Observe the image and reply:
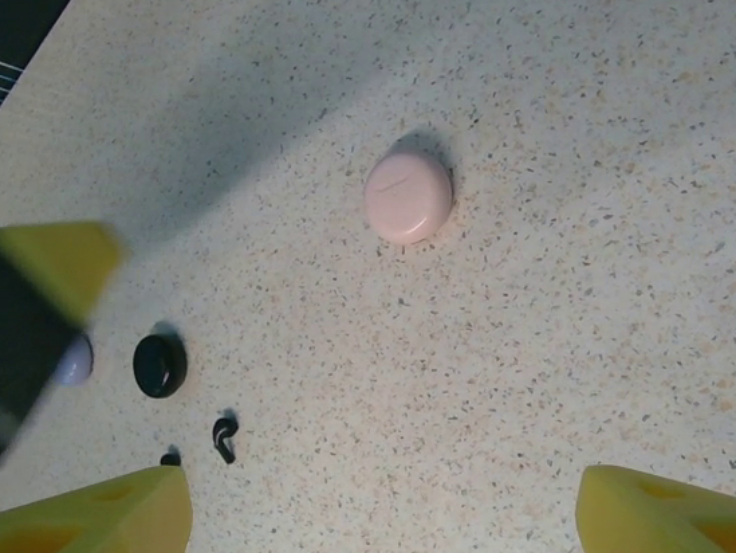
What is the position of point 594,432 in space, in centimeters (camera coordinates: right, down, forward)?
(10.2, 7.0, 23.1)

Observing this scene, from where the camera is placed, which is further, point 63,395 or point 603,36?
point 63,395

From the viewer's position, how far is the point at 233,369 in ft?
1.206

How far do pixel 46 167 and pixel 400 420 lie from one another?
46.3cm

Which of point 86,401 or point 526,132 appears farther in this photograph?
point 86,401

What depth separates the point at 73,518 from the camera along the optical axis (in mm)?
70

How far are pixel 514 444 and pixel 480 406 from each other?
0.080ft

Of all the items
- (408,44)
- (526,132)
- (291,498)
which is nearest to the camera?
(526,132)

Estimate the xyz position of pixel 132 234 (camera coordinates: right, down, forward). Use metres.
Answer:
(-0.198, -0.035, 0.444)

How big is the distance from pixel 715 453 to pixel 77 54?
1.916ft

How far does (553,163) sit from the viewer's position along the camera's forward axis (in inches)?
9.73

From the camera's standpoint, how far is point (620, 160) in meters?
0.231

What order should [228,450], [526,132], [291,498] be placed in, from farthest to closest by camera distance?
[228,450] > [291,498] > [526,132]

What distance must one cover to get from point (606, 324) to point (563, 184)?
0.067m

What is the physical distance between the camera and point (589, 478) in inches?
3.43

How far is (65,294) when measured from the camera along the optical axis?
5.96 inches

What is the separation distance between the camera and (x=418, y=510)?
281mm

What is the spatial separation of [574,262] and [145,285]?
1.104 ft

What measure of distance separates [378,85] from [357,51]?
0.092 feet

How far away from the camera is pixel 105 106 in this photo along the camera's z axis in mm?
473

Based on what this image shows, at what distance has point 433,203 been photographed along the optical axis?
0.262 metres

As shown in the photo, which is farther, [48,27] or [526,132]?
[48,27]

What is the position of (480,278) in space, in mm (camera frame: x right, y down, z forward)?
(57, 1, 265)
